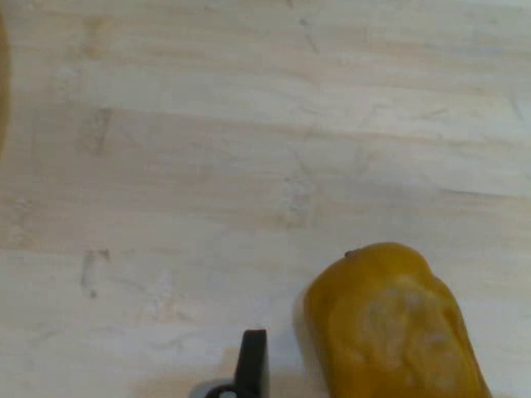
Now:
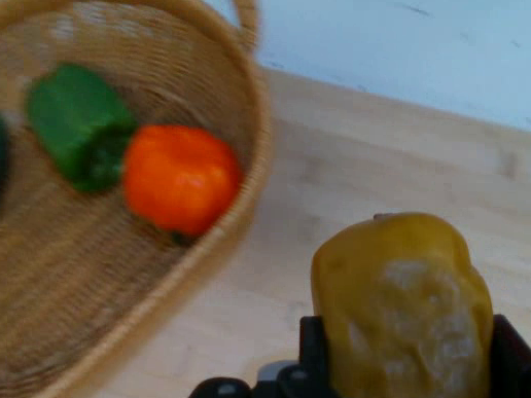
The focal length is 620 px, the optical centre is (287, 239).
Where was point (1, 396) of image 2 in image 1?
out of view
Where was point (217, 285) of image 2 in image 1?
out of view
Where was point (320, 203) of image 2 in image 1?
[108, 84]
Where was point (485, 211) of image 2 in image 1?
[360, 51]
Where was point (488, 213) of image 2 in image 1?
[365, 54]
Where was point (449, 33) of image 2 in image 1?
out of view
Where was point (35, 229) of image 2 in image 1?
out of view
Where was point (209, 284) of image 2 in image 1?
out of view
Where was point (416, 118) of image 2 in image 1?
out of view
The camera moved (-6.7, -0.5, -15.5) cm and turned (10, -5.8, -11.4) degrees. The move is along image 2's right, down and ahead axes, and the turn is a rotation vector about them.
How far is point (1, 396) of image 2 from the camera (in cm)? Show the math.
Same point in image 1: out of view, so can't triangulate
Estimated depth ~ 40.3 cm
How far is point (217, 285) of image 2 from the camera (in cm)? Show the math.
Same point in image 1: out of view, so can't triangulate
Estimated depth ~ 44.3 cm
